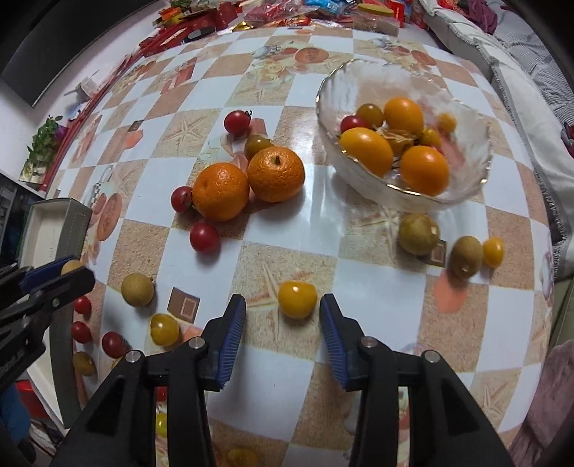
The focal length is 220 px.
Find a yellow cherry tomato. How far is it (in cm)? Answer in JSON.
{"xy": [297, 295], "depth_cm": 11.4}
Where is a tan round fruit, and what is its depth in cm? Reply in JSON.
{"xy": [136, 286], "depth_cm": 12.7}
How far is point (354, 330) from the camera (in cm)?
8.4
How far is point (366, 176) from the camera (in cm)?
9.7
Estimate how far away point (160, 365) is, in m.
0.064
